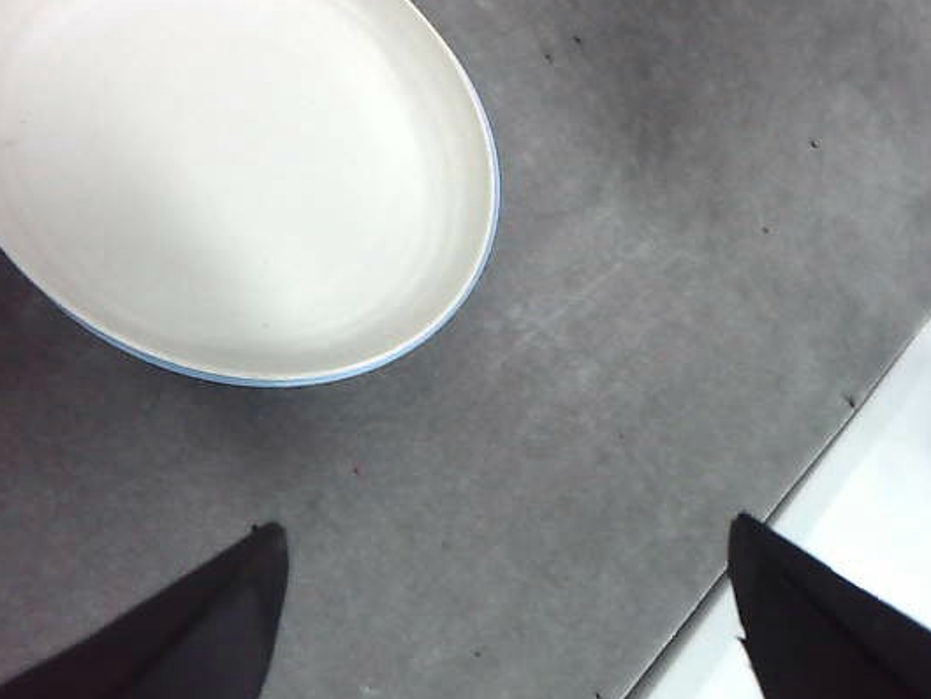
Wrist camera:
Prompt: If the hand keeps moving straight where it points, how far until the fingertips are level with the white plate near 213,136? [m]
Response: 0.226 metres.

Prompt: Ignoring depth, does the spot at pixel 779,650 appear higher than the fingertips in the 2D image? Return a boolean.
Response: False.

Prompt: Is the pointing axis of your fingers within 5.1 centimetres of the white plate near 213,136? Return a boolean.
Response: False

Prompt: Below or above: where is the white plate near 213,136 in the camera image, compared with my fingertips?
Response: Above.

